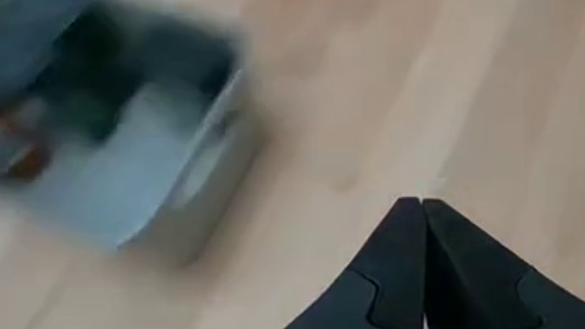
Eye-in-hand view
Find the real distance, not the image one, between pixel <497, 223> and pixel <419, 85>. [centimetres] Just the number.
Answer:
10.8
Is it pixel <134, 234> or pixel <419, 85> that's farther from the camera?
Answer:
pixel <419, 85>
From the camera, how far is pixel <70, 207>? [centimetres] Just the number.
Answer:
38.0
